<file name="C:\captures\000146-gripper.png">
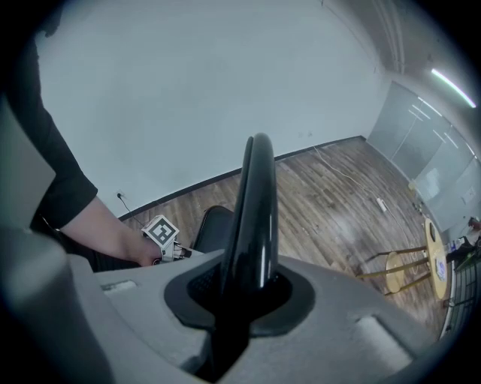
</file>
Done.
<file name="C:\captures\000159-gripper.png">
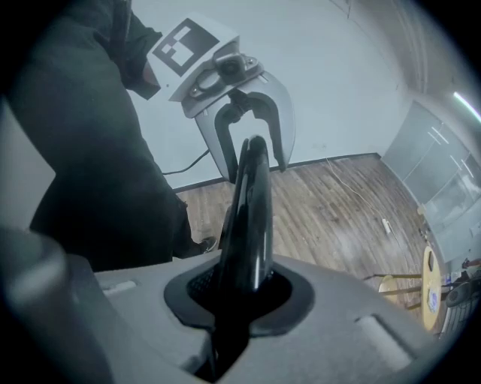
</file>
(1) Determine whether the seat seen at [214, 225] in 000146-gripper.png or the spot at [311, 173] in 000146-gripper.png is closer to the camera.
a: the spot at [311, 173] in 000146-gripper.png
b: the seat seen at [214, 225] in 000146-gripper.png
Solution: b: the seat seen at [214, 225] in 000146-gripper.png
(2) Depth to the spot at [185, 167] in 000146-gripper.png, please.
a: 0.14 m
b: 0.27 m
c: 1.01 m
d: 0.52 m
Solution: c: 1.01 m
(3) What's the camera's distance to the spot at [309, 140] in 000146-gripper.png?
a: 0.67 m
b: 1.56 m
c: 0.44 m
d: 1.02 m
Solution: b: 1.56 m
